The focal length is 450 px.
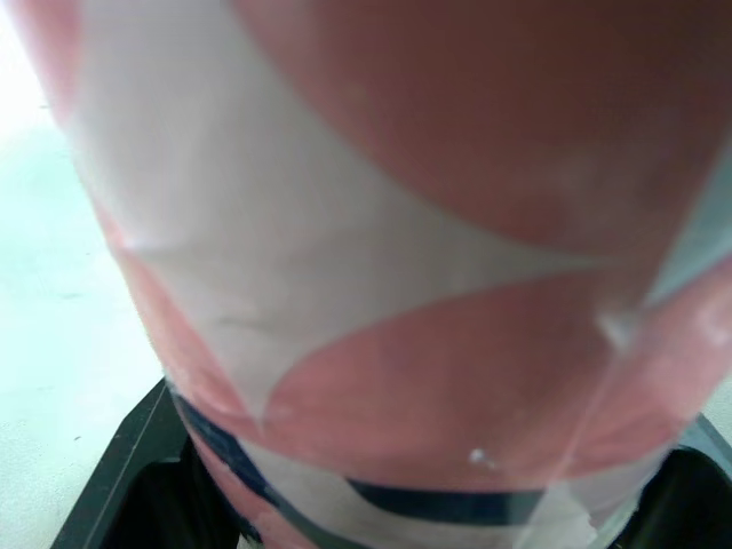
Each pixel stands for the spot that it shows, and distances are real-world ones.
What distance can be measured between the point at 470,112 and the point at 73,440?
0.326 ft

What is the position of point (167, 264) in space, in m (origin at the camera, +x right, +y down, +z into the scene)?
(-0.030, -0.001, 0.067)

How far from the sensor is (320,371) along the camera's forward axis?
0.06 meters

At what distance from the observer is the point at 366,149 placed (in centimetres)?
5.6

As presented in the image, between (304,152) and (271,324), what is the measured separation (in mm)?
23

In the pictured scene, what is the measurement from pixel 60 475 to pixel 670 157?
0.12 m

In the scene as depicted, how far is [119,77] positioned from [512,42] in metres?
0.05

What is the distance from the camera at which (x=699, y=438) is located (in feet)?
0.19

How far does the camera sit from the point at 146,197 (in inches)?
2.58

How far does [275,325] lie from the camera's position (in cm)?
6.2

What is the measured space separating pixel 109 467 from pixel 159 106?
50mm

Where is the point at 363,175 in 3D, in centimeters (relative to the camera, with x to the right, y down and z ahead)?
(0.0, -1.2, 5.7)

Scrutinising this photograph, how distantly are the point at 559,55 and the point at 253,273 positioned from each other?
4.7 cm

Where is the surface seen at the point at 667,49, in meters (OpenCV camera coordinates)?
(0.037, -0.027, 0.055)

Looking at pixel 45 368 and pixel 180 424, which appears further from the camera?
pixel 45 368

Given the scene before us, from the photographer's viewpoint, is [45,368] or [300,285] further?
[45,368]

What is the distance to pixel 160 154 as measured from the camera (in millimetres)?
62

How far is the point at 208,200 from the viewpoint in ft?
0.20

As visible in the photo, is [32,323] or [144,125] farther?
[32,323]

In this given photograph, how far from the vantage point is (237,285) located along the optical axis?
63 mm

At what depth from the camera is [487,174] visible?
5.6 centimetres
